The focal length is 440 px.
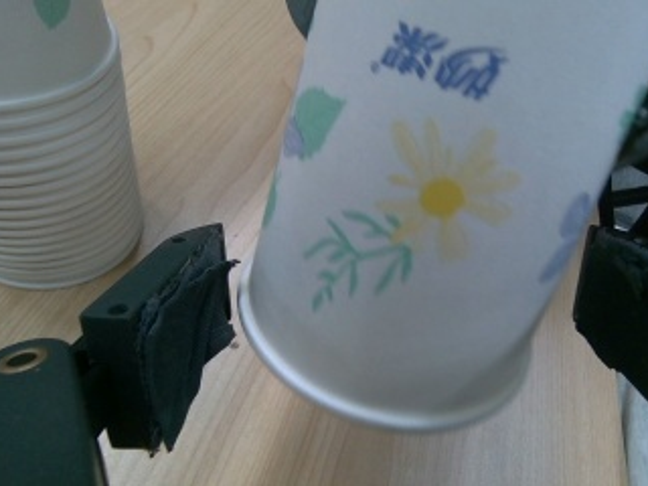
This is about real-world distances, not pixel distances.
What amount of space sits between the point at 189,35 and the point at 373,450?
30.4cm

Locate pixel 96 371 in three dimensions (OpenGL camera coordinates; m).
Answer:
(-0.032, -0.018, -0.065)

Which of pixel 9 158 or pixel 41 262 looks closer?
pixel 9 158

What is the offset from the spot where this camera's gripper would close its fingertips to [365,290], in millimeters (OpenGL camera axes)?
(-12, -2, 33)

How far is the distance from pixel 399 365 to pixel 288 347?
0.024 metres

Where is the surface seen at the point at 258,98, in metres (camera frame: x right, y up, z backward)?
(-0.044, 0.099, -0.302)

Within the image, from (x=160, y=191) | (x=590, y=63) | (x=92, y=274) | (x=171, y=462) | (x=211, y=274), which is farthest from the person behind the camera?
(x=160, y=191)

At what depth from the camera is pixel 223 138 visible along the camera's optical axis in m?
0.270

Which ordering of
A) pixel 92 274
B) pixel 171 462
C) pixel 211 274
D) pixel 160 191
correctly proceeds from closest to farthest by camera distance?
pixel 211 274 → pixel 171 462 → pixel 92 274 → pixel 160 191

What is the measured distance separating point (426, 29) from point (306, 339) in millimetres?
59

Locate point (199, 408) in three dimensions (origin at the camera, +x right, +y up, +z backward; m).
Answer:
(-0.049, -0.065, -0.177)

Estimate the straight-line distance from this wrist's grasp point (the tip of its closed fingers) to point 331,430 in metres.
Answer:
0.101

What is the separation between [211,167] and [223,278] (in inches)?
6.89

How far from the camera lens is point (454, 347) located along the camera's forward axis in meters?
0.081

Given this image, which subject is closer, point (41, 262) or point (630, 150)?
point (630, 150)

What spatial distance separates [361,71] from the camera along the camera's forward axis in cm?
6.6

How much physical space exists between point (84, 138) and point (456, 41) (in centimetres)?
13.1

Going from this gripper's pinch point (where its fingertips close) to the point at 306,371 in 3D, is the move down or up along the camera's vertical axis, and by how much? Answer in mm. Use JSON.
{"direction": "down", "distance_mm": 20}

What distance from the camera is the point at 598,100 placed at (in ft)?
0.199

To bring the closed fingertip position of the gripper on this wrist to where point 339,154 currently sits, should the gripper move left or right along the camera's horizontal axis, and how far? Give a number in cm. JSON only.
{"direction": "left", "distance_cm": 1.6}

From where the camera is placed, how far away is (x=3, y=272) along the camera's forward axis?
0.182 metres

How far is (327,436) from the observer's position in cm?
18.0

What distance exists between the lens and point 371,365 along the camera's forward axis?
84 millimetres

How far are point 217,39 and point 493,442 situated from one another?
320 mm

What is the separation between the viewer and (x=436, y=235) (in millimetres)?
71

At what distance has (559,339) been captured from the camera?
0.235 meters

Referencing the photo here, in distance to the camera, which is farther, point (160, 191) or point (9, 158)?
point (160, 191)
